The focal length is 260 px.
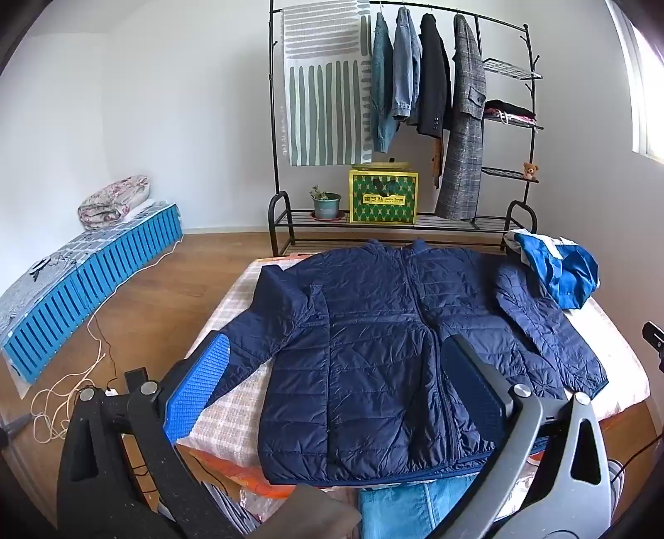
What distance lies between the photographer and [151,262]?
5.422 feet

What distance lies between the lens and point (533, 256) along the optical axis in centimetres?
58.8

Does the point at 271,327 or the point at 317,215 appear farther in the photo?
the point at 317,215

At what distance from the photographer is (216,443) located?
0.32 m

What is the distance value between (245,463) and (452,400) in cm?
36.2

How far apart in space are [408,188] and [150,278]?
1746 millimetres

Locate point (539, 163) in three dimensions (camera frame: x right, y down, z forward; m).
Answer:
(1.558, -0.746, 1.330)

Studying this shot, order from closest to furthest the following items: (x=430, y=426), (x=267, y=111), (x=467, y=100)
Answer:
(x=430, y=426) < (x=467, y=100) < (x=267, y=111)

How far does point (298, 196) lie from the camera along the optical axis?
5.924 feet

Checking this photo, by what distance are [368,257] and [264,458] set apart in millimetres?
633

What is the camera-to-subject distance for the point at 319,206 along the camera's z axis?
54.98 inches

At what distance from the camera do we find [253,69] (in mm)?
1399

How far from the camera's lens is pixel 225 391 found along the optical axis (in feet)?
1.39

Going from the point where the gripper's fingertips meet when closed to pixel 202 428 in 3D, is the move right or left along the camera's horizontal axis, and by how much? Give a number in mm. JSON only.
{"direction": "left", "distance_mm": 236}

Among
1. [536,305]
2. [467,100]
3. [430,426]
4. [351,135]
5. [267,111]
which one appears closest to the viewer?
[430,426]

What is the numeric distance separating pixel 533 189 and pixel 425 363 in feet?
6.24

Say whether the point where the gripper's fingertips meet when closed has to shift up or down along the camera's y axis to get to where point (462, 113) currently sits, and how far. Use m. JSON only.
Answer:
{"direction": "up", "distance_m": 0.710}

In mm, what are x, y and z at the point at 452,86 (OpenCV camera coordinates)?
(581, -857, 914)

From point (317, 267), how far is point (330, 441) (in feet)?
1.73

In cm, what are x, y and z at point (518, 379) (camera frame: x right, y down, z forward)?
(37.0, 23.0, 36.7)

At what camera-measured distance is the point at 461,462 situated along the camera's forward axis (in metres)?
0.25

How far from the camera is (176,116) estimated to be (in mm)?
1590

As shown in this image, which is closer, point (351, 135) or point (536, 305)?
point (536, 305)

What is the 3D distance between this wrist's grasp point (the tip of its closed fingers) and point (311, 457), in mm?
298

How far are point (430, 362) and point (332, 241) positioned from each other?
1.34 m

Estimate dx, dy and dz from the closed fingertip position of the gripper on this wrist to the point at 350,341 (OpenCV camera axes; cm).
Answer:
(3.7, 12.5, 36.9)
